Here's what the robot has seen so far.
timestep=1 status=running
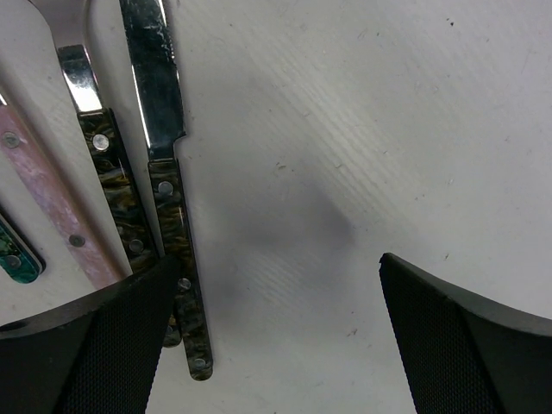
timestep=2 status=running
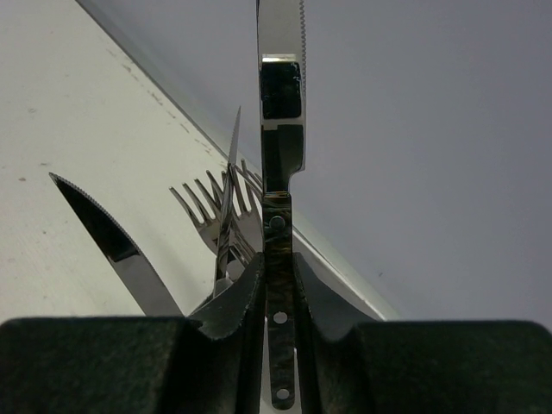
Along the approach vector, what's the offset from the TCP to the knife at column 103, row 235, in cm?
Approx. 1.6 cm.
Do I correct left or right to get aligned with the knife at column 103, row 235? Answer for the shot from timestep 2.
I'd say left.
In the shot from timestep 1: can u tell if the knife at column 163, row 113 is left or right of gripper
Left, judging by the image.
